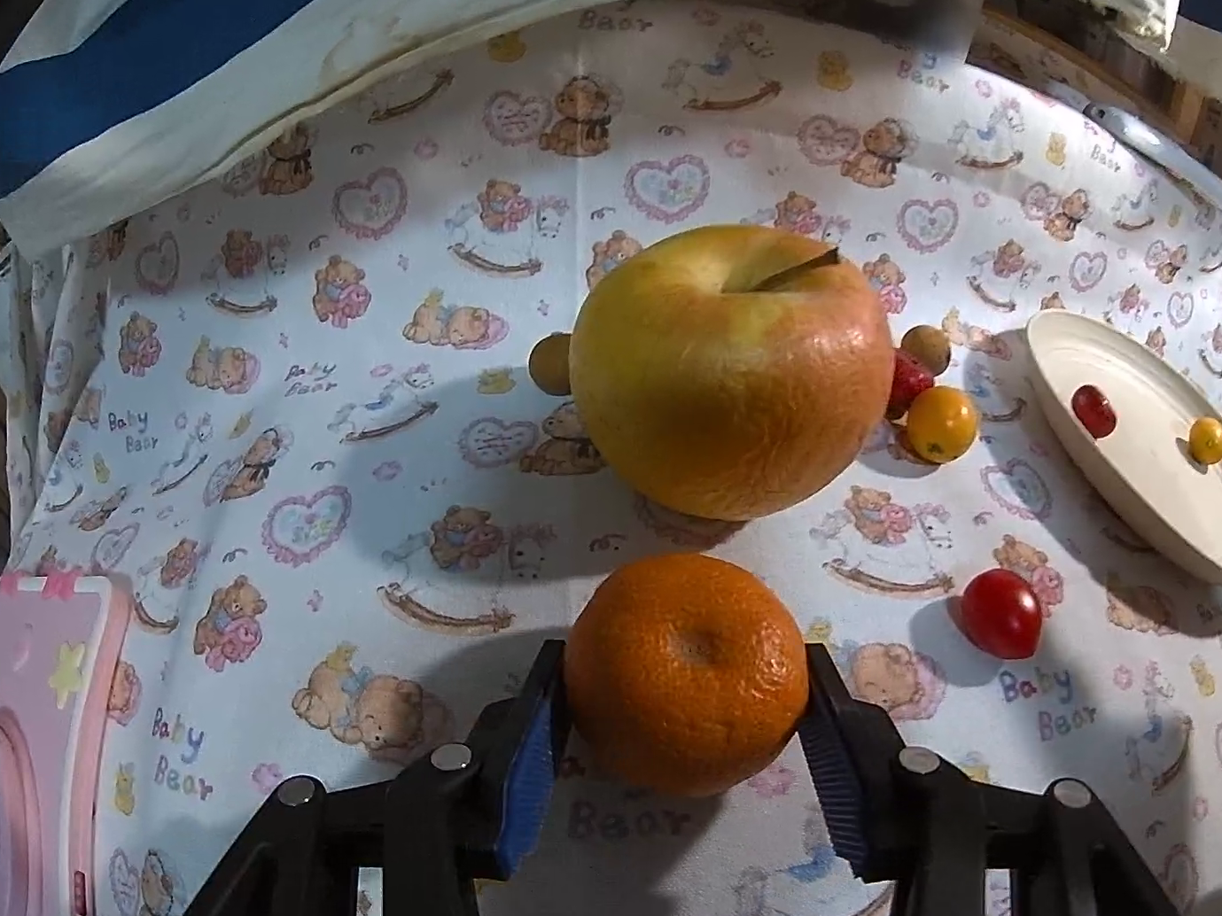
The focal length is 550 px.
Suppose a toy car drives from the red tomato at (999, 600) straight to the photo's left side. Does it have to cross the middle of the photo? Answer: yes
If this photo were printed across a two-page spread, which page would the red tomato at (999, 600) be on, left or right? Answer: right
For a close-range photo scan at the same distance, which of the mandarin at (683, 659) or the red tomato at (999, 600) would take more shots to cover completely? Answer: the mandarin
